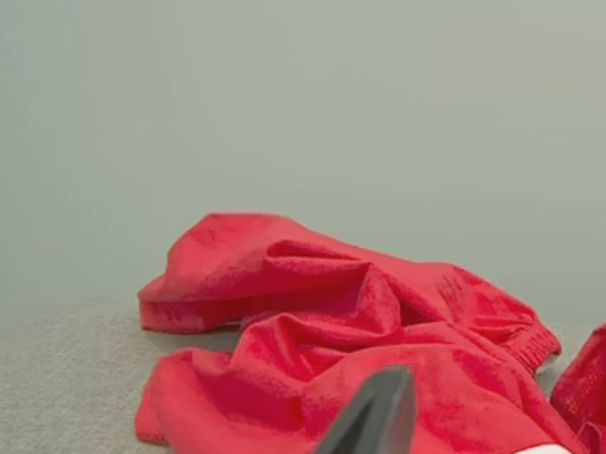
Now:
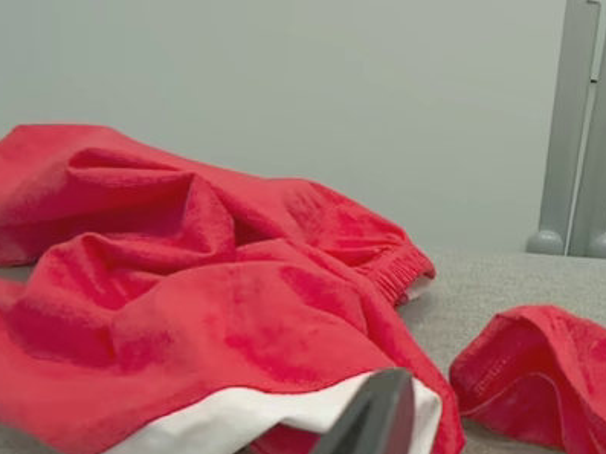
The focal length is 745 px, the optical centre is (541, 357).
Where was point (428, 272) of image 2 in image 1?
[556, 350]
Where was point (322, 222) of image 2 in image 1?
[463, 302]
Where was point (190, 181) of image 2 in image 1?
[366, 269]
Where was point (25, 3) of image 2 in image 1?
[184, 94]
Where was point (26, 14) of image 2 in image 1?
[184, 103]
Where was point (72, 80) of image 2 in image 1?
[219, 161]
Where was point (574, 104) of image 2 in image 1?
out of view
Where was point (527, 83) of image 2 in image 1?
out of view
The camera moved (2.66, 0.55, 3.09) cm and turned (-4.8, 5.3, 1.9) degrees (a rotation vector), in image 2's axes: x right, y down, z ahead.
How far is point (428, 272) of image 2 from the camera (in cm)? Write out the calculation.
Same point in image 1: (556, 350)
Lens distortion: small
Corrected for the turn = (556, 350) rotated by (4.8, -5.3, -1.9) degrees = (486, 288)
Disparity in x = 486 - 428 = 58 px
Pixels from centre = 486 - 541 = -55 px
Depth = (focal length * move right - pixels from centre * move ahead) / disparity = (745 * 2.66 - (-55) * 3.09) / 58 = (1981.7 - (-169.95)) / 58 = 2151.65 / 58 = 37.1 cm
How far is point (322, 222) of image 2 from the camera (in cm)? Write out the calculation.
Same point in image 1: (463, 302)
Lens distortion: small
Corrected for the turn = (463, 302) rotated by (4.8, -5.3, -1.9) degrees = (388, 241)
Disparity in x = 388 - 322 = 66 px
Pixels from centre = 388 - 541 = -153 px
Depth = (focal length * move right - pixels from centre * move ahead) / disparity = (745 * 2.66 - (-153) * 3.09) / 66 = (1981.7 - (-472.77)) / 66 = 2454.47 / 66 = 37.2 cm
